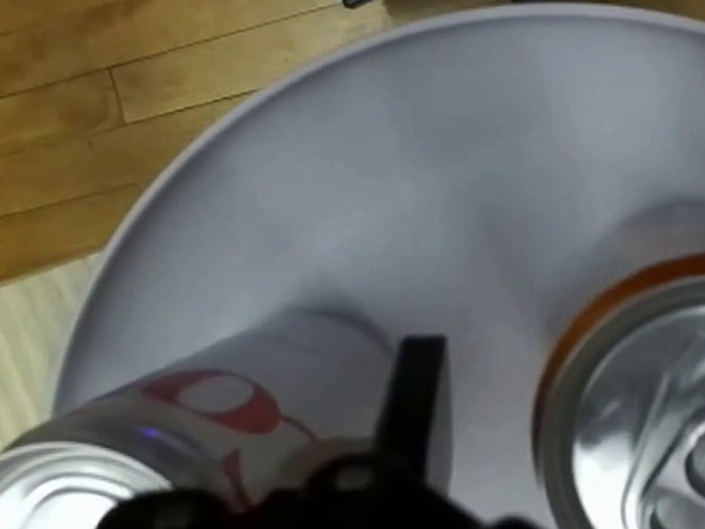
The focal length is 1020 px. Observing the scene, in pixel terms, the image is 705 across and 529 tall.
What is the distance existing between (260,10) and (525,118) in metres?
0.814

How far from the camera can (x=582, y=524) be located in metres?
0.149

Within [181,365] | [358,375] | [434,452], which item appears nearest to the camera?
[434,452]

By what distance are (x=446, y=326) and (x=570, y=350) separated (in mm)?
109

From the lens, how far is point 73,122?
1093 millimetres

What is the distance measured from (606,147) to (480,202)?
0.034m

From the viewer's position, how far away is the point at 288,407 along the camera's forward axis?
200 mm

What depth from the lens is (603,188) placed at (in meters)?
0.238

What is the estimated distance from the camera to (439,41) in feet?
0.776

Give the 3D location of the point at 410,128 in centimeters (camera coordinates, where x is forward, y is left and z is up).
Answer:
(24.7, -1.4, 3.3)

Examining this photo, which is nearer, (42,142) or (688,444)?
(688,444)

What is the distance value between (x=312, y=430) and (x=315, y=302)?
67 mm

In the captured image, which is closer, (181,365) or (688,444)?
(688,444)

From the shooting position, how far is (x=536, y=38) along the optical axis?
0.757 feet

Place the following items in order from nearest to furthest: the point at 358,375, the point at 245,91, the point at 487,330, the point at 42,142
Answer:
the point at 358,375 < the point at 487,330 < the point at 245,91 < the point at 42,142

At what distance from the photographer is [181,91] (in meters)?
1.054

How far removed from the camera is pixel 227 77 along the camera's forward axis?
1.036m

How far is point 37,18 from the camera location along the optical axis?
3.565 feet

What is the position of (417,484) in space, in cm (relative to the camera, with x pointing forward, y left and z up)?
(11.2, -0.7, -2.4)

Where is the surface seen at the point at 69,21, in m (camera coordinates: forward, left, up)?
(1.077, 0.275, 0.241)

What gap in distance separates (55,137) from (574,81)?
3.083 feet

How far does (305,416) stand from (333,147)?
3.01 inches

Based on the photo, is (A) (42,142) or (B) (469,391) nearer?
(B) (469,391)
